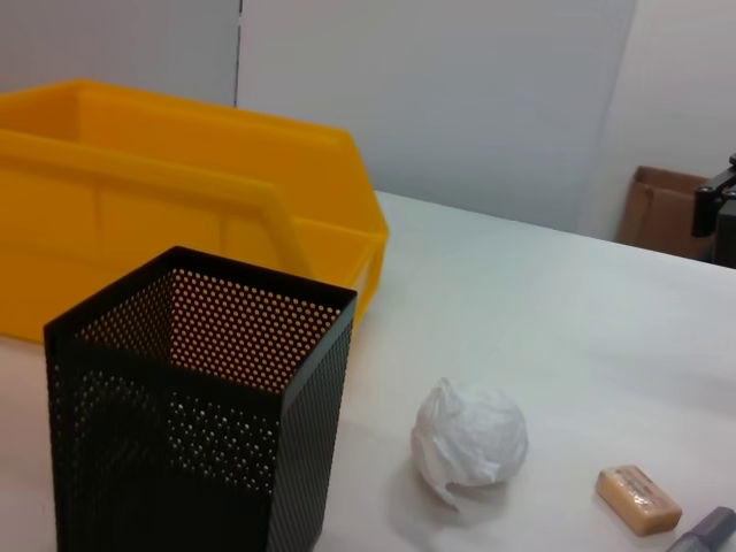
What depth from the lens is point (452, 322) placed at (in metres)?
0.48

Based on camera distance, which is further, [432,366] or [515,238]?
[515,238]

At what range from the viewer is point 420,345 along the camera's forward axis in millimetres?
449

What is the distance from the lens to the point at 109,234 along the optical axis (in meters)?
0.34

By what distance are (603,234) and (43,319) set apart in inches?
107.63

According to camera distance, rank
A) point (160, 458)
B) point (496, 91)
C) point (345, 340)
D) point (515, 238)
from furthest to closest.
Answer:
point (496, 91), point (515, 238), point (345, 340), point (160, 458)

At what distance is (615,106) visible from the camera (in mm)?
2649

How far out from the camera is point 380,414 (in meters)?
0.37

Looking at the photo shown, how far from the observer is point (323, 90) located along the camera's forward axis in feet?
2.54

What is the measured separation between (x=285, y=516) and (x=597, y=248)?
0.53 m

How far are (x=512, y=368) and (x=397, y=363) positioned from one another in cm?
7.4

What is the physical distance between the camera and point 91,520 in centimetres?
21.8

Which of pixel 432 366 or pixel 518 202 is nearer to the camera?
pixel 432 366

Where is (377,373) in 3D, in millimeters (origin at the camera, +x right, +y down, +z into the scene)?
(10, 55, 411)

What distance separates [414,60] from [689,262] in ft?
1.13

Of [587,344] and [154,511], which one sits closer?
[154,511]

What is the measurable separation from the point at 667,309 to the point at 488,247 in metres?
0.16

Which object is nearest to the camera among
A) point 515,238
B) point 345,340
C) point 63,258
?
point 345,340

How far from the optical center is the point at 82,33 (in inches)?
20.50

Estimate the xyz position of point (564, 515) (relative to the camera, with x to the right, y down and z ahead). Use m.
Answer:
(0.092, 0.107, 0.319)

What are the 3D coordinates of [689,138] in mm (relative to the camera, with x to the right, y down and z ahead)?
(1232, -530, 2653)

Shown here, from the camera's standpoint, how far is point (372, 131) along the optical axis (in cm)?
78.5

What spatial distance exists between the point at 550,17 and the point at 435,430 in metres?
0.56
